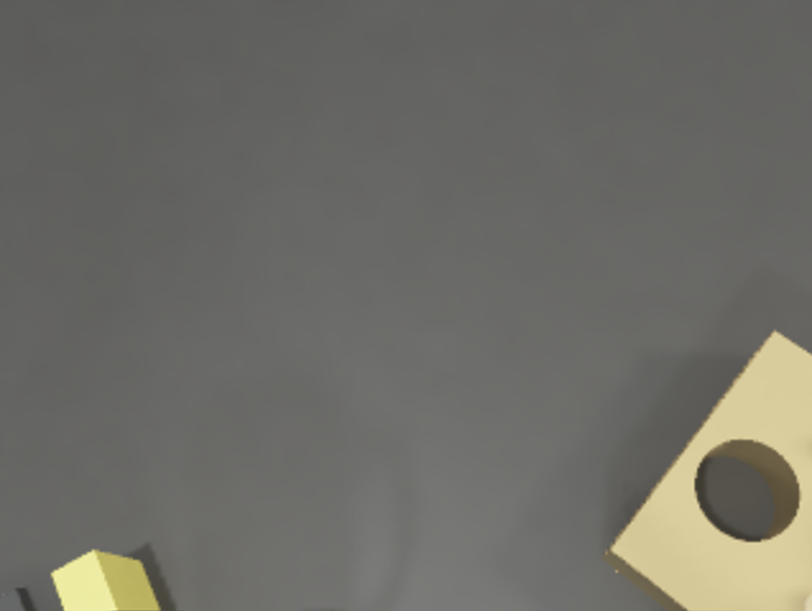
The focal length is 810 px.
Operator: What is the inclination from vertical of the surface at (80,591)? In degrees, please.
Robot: 90
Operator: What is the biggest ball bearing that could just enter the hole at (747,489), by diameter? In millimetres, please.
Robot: 52
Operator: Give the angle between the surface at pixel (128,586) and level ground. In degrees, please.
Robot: 90
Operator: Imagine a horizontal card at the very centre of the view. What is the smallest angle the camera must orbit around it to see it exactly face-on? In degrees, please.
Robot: 24
